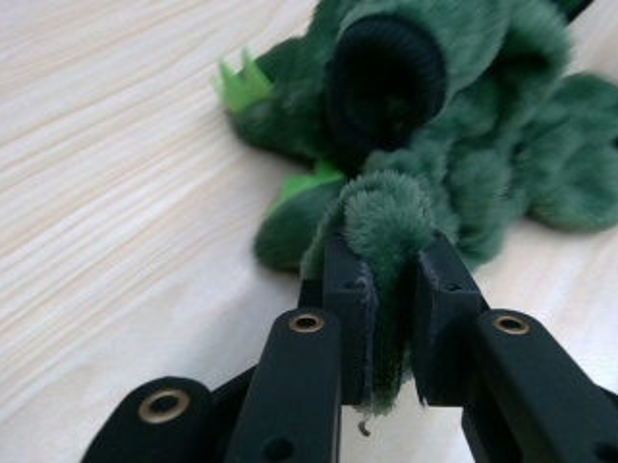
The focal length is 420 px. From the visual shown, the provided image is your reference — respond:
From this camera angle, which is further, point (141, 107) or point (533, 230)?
point (141, 107)

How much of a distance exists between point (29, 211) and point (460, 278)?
0.579 feet

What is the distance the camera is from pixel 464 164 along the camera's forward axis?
0.498ft

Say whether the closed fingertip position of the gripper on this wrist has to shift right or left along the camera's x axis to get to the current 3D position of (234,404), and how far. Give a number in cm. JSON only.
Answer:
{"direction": "left", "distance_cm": 3.1}

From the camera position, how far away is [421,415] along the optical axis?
141 millimetres

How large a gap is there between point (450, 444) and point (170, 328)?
0.345ft

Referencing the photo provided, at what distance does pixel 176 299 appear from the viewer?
0.530ft

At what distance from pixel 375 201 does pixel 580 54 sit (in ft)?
0.887

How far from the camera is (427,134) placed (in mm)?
143

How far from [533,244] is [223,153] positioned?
15.0 centimetres

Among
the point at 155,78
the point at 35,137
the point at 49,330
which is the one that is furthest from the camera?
the point at 155,78

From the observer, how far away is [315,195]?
0.161m

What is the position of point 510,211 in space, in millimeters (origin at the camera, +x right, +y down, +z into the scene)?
(86, -9, 171)

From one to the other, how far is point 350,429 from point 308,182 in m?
0.094

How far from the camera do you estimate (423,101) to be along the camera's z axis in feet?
0.412

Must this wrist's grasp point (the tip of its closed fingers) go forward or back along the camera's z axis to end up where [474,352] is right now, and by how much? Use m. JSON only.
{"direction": "back", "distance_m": 0.043}

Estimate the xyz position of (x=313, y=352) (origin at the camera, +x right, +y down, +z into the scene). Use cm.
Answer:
(0.1, 1.9, 6.6)

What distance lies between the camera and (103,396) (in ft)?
0.467

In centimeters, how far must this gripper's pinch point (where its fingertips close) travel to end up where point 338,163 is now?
6.9

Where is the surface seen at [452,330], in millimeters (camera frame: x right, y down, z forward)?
(27, 18, 75)

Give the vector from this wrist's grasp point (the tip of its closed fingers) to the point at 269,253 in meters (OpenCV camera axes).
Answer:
(-0.035, 0.001, 0.055)

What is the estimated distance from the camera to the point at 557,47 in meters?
0.132

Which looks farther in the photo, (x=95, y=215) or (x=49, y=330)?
(x=95, y=215)

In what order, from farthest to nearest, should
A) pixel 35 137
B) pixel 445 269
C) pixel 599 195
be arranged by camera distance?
1. pixel 35 137
2. pixel 599 195
3. pixel 445 269

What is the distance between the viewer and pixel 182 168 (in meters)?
0.197

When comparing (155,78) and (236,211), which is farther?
(155,78)

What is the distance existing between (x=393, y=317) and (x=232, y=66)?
7.68 inches
